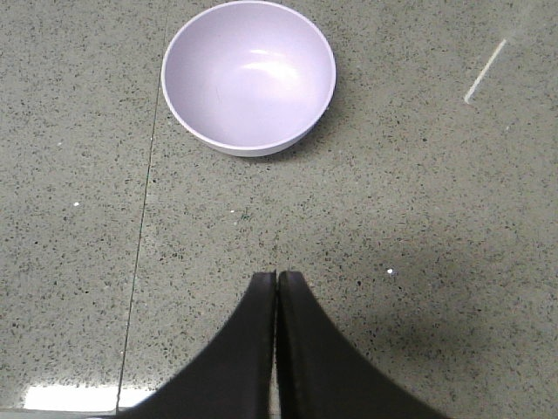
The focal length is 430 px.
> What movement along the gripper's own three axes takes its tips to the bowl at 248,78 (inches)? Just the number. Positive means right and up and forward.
(-0.9, 1.2, 11.5)
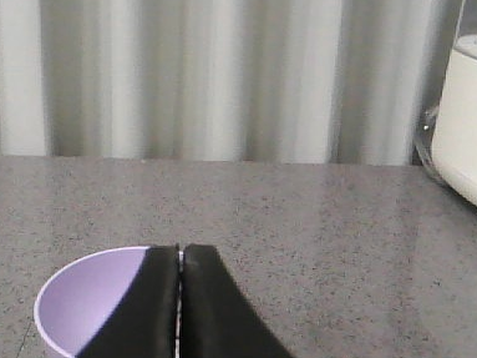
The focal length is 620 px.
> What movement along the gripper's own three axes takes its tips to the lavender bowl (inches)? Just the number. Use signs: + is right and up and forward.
(-2.6, -8.0, 10.4)
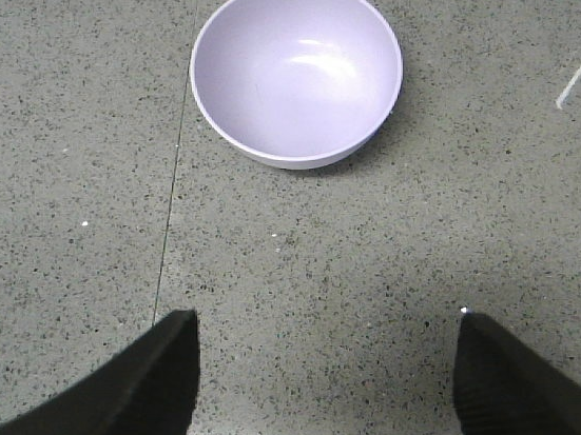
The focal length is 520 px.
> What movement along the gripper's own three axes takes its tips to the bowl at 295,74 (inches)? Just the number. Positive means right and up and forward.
(-0.9, 1.3, 11.5)
